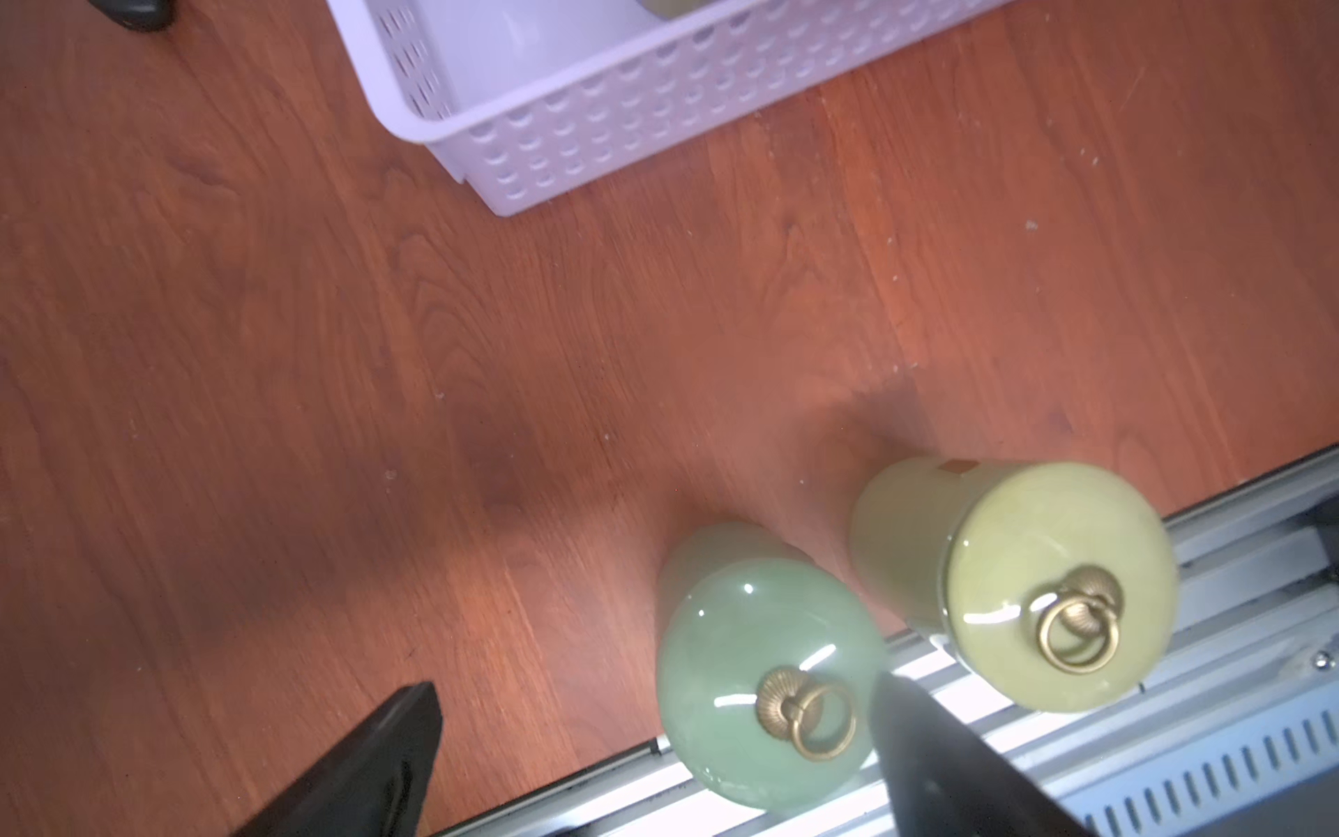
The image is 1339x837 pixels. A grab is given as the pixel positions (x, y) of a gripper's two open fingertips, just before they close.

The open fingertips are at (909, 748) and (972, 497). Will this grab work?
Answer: No

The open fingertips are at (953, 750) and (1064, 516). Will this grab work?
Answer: No

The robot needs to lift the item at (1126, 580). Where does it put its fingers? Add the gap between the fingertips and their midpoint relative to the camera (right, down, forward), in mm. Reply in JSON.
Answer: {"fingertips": [[985, 697], [1066, 451]], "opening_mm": 90, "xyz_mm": [134, 51, 172]}

